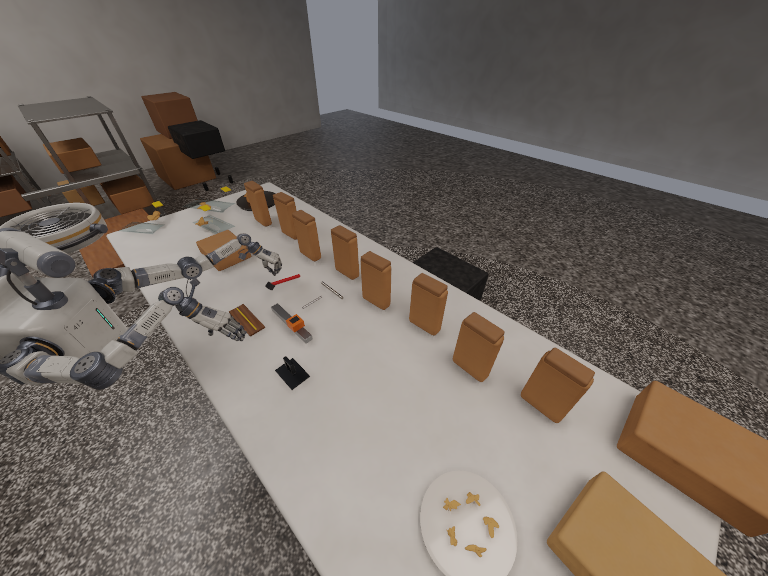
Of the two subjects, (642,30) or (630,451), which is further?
(642,30)

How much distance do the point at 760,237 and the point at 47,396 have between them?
266.15 inches

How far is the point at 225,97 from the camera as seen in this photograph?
5.180 metres

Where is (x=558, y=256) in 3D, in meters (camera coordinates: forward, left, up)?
(3.187, -1.814, 0.327)

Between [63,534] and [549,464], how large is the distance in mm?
2229

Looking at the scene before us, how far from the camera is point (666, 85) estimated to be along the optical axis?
14.135 ft

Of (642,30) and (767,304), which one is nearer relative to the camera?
(767,304)

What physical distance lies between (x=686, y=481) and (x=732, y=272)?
130.28 inches

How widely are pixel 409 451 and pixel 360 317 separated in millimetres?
663

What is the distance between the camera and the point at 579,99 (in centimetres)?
505.6

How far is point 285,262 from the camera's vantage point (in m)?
1.870

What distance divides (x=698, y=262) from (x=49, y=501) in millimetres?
5335

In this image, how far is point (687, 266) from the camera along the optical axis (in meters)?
3.072

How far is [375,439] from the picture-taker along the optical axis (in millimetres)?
1098

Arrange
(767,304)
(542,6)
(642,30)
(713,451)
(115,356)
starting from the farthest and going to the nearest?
(542,6) > (642,30) > (767,304) > (713,451) > (115,356)

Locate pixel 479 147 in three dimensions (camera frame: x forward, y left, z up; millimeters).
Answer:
(5751, -1791, 2636)

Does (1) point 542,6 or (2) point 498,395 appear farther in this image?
(1) point 542,6

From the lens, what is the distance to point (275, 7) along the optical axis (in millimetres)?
5084

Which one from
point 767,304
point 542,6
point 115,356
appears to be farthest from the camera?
point 542,6

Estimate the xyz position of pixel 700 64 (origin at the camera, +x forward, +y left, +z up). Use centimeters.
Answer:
(401.2, -414.1, 292.5)

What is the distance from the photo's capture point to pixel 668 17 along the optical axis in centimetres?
401.3

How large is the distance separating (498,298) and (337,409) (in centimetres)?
197.8

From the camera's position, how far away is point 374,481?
3.281 ft
